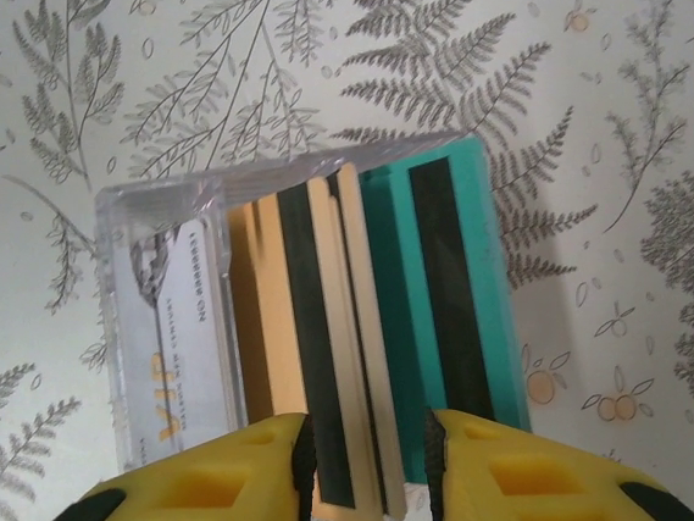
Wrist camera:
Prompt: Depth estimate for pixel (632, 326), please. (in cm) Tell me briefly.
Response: Approximately 18.9 cm.

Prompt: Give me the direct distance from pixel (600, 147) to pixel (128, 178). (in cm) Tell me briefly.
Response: 18.9 cm or so.

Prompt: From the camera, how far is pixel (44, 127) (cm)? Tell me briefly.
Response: Maybe 17.5 cm.

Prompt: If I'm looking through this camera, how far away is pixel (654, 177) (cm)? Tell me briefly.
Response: Roughly 19.7 cm.

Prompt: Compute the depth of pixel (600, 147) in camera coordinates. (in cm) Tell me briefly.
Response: 19.6 cm or so.

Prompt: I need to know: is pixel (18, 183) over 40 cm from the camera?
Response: no

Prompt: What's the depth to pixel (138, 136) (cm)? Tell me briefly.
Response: 17.8 cm, roughly.

